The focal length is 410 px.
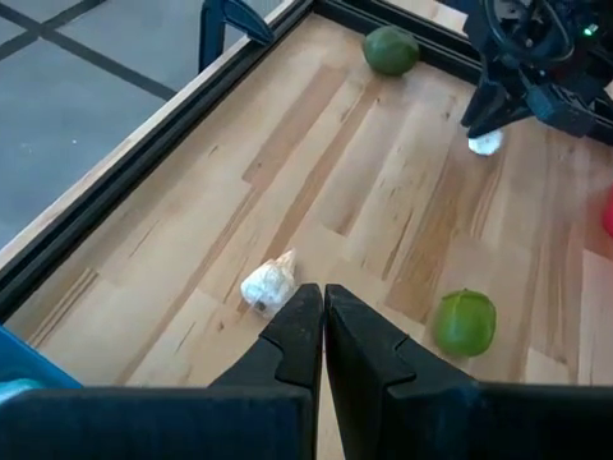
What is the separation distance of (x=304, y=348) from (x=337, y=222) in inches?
12.57

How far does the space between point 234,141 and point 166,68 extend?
156.4cm

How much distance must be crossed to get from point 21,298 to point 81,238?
0.060m

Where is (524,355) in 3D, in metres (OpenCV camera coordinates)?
(0.181, 0.105, 0.350)

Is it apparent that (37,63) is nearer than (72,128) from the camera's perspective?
No

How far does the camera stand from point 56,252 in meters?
0.294

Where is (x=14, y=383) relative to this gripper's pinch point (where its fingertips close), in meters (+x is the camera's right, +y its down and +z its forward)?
(-0.170, 0.067, 0.114)

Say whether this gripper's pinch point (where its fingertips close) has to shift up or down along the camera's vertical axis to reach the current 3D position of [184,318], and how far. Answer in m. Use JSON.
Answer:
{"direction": "down", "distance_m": 0.046}

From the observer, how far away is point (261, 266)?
12.14 inches

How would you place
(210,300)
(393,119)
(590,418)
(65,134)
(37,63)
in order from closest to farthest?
(590,418) < (210,300) < (393,119) < (65,134) < (37,63)

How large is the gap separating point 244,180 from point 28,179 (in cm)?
126.3

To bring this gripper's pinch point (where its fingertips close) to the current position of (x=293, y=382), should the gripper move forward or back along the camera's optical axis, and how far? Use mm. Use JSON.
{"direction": "back", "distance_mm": 52}

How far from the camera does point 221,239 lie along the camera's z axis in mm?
347

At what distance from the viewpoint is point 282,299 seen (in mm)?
298

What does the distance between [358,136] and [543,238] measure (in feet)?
0.716

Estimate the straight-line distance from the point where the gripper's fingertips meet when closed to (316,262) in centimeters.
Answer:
24.7

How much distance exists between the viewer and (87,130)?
4.834 ft

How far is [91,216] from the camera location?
0.320 m

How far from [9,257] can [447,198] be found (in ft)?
1.283

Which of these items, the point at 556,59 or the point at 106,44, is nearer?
the point at 556,59

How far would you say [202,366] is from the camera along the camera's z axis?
0.943 feet

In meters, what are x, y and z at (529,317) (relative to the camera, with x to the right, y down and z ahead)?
(0.198, 0.078, 0.374)

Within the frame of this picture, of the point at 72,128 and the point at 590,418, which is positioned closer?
the point at 590,418

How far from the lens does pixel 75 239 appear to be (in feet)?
1.025

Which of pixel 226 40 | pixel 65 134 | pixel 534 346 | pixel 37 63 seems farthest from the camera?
pixel 37 63

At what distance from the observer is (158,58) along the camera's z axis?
70.25 inches

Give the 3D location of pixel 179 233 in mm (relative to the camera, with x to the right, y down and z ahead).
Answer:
(-107, 3, 342)
